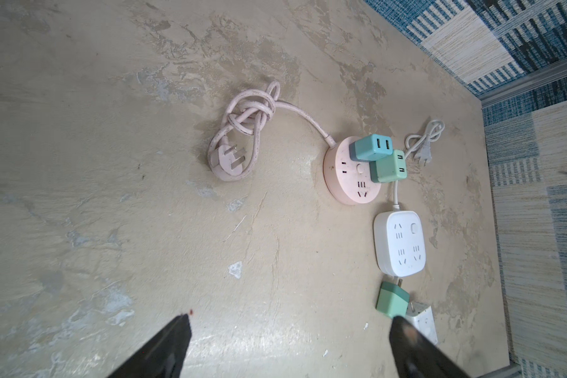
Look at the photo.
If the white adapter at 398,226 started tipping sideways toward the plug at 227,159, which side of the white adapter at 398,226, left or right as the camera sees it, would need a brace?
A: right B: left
B: left
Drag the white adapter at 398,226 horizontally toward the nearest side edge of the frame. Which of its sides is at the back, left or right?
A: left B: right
A: left
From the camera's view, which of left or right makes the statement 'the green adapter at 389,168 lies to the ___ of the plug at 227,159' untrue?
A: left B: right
A: left
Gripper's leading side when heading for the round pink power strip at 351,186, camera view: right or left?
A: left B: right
B: right
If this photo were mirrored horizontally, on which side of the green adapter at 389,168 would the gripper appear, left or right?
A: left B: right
B: right
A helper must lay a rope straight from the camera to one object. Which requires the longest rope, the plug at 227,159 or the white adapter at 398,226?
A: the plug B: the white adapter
B: the white adapter
